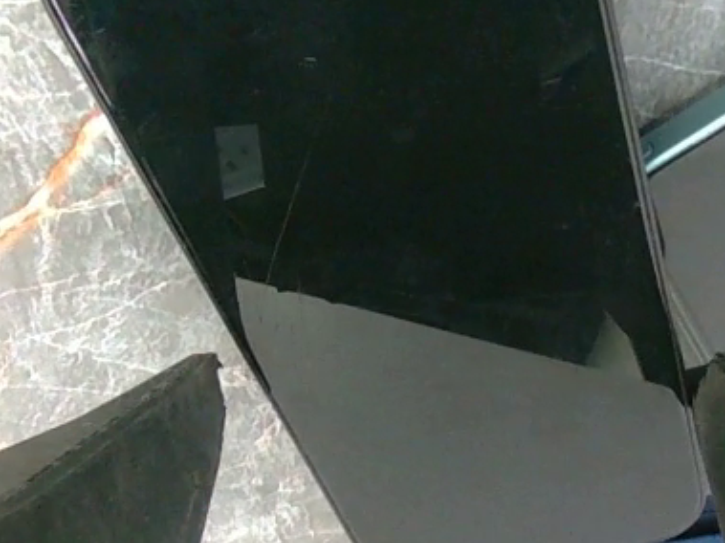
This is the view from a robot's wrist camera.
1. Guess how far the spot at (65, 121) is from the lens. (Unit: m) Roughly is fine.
Somewhere near 0.13 m.
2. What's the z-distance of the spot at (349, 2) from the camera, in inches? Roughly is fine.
4 in from the camera.
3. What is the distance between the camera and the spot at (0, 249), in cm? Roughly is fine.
Somewhere near 15 cm.
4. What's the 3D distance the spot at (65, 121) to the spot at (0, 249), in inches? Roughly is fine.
1 in
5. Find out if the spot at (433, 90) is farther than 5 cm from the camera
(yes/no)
yes
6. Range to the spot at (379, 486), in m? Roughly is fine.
It's roughly 0.17 m from the lens.
